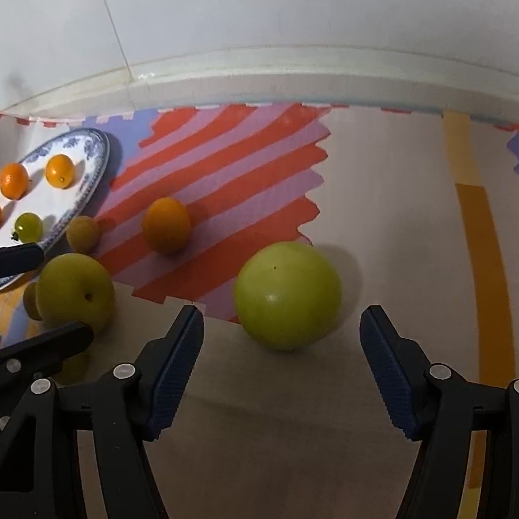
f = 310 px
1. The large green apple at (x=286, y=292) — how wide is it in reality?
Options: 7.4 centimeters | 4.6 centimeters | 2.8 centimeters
4.6 centimeters
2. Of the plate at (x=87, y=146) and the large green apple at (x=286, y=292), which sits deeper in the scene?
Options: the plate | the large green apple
the plate
